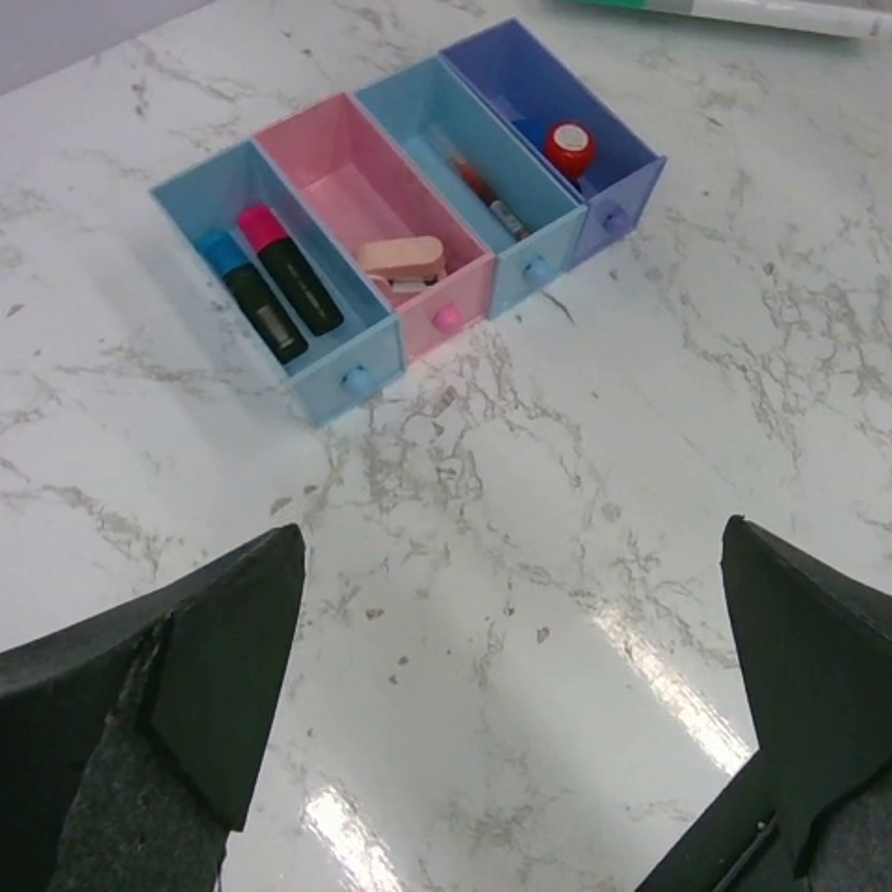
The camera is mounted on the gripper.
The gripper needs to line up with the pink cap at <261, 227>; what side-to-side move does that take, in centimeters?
17.6 centimeters left.
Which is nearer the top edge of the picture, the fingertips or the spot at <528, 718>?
The fingertips.
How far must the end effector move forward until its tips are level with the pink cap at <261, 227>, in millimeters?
360 millimeters.
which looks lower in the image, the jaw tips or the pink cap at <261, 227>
The jaw tips.
